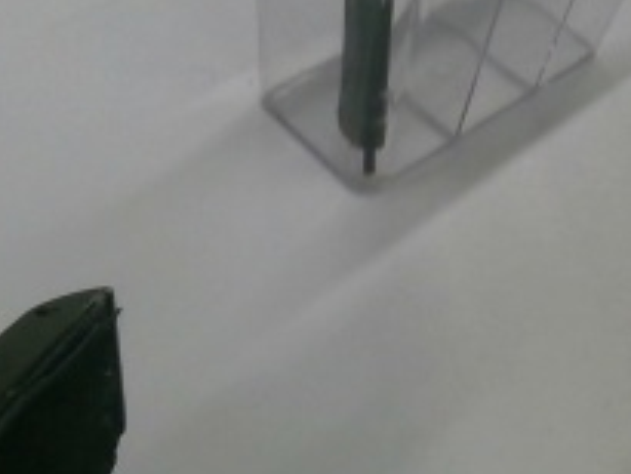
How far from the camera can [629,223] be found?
22.1 cm

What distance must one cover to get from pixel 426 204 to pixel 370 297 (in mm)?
41

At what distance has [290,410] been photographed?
17.6 cm

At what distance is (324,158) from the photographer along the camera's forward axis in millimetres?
222

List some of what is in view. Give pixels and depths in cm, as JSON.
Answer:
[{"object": "box", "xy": [460, 38], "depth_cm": 19.2}, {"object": "dark pen", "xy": [364, 60], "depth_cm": 18.3}]

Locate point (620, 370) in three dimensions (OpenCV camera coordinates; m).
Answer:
(0.087, 0.038, 0.188)

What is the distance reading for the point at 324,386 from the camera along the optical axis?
18.1 centimetres

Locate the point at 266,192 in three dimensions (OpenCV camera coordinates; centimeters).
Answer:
(-1.6, -1.4, 22.0)

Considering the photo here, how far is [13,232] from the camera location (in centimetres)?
20.6

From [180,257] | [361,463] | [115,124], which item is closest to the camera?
[361,463]

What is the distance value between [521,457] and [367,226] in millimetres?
83

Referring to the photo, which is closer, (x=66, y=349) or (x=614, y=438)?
(x=66, y=349)

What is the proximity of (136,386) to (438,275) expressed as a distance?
9.4cm

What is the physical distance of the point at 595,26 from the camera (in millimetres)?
251

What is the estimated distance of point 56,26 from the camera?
26.3 cm

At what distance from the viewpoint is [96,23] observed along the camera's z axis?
0.27 m

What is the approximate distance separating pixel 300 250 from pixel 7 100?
0.12 m

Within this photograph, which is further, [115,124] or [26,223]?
[115,124]
